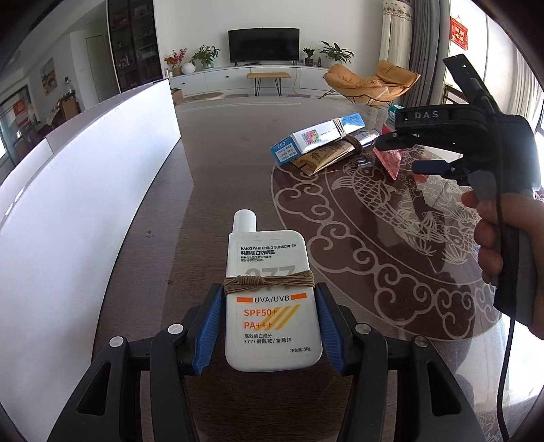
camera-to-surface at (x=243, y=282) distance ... 4 inches.
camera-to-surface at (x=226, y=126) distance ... 12 inches.
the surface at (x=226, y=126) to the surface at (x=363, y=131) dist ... 8 inches.
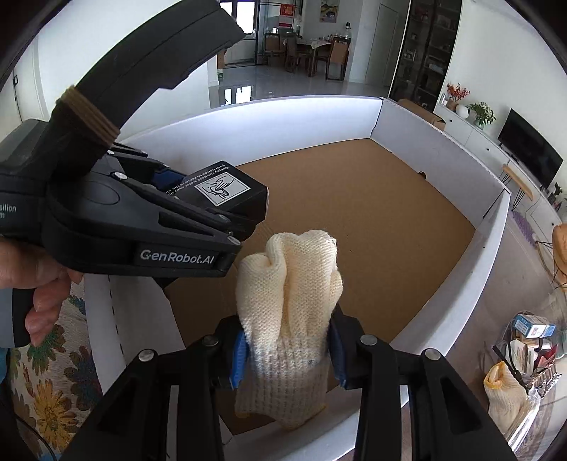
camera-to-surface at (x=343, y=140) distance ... 14 inches.
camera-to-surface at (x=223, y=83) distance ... 101 inches.
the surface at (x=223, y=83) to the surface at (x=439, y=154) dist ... 136 inches.
